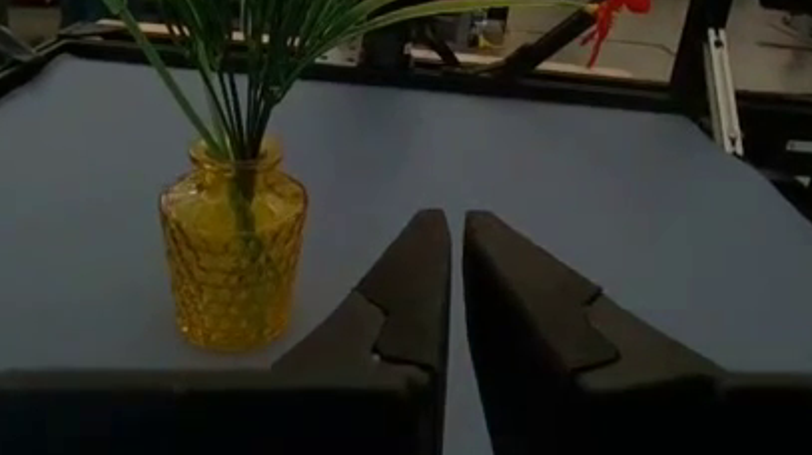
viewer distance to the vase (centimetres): 31.1
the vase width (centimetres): 6.4
